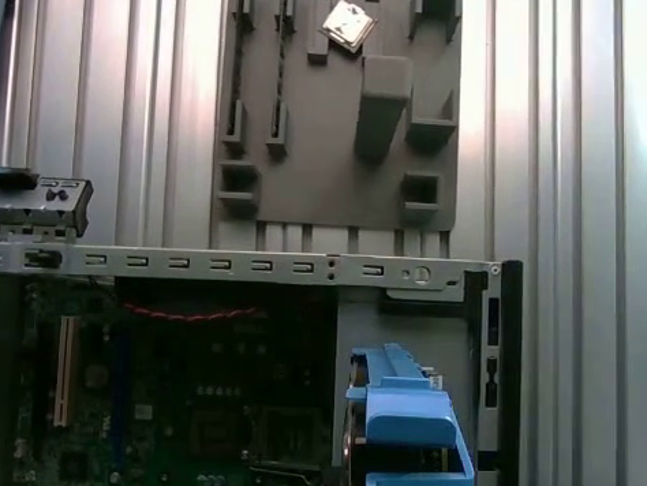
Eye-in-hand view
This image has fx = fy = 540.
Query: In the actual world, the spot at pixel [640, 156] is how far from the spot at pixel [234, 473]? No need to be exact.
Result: 450 millimetres.
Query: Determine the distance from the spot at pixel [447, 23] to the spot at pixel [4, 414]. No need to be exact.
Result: 489 millimetres.
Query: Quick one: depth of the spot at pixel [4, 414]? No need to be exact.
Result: 426 millimetres.
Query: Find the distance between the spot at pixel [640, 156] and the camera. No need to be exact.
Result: 475 millimetres.
